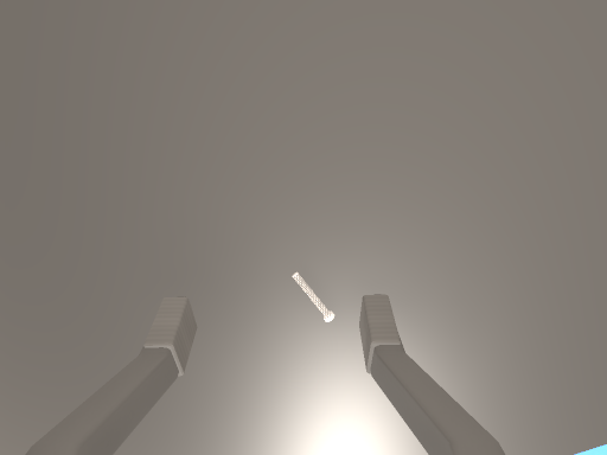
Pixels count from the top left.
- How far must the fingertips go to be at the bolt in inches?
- 0.7 in.
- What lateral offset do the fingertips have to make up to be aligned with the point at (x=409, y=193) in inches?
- Right: 1.9 in.
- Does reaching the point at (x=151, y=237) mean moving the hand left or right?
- Left.
